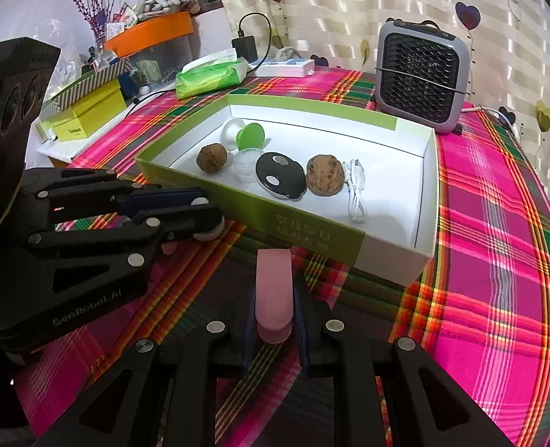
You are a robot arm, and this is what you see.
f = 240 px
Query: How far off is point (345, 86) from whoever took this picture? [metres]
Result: 0.343 metres
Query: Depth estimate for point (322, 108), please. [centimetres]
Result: 21.5 centimetres
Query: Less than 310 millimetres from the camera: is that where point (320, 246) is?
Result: Yes
